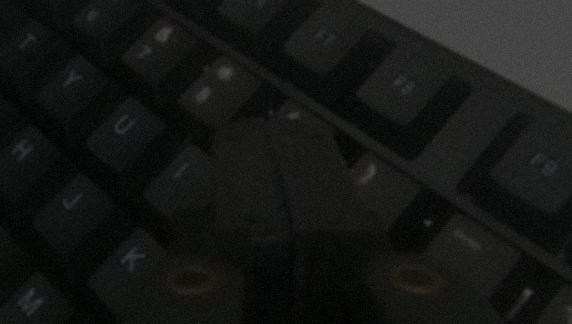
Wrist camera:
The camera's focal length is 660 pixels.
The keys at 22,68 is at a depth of 147 millimeters.
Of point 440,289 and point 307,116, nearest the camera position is point 440,289.
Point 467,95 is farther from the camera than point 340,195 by 45 millimeters.
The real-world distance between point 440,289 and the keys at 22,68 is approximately 114 millimeters.
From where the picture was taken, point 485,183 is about 118 millimeters away.
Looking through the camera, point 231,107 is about 133 millimeters away.
